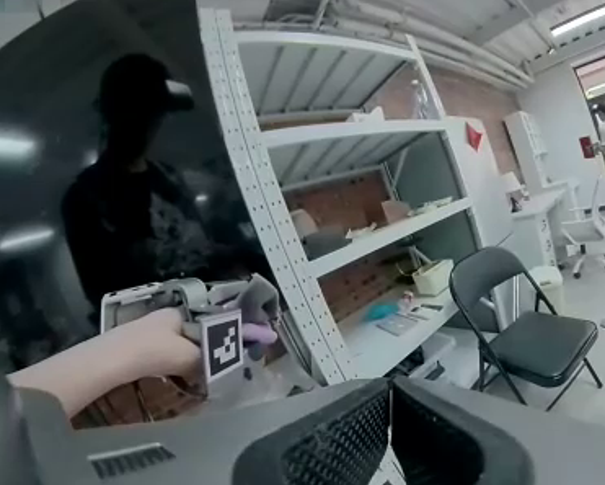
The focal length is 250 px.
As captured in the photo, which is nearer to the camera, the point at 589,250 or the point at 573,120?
the point at 589,250

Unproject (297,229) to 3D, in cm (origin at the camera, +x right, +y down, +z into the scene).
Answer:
(-2.5, -6.2, 120.5)

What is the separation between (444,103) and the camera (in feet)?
7.994

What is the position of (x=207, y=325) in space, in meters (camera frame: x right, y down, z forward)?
(-0.080, 0.066, 0.204)

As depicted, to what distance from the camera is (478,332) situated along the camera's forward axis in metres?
0.768

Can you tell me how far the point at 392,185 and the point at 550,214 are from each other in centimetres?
188.6

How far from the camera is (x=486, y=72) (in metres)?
2.601

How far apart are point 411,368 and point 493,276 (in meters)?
0.613

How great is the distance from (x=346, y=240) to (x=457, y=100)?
3.100 metres

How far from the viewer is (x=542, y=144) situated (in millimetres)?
2758

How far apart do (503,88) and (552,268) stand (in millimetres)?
4255

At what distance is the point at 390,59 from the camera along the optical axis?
3.598 feet

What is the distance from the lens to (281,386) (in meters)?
0.980

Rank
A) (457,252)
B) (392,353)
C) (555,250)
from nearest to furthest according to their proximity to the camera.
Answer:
(392,353)
(457,252)
(555,250)

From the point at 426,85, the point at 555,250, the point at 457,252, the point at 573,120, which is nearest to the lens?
the point at 426,85

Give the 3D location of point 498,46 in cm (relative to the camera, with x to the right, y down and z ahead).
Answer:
(260.8, -308.6, 233.7)

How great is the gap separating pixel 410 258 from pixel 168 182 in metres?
1.675

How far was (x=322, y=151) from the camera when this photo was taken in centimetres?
107.8

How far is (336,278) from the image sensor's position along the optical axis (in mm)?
1547

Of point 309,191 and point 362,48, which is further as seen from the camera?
point 309,191

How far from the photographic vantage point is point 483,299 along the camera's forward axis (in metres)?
1.223

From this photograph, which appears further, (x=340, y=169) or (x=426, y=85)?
(x=340, y=169)

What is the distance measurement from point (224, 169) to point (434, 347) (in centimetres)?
104.6
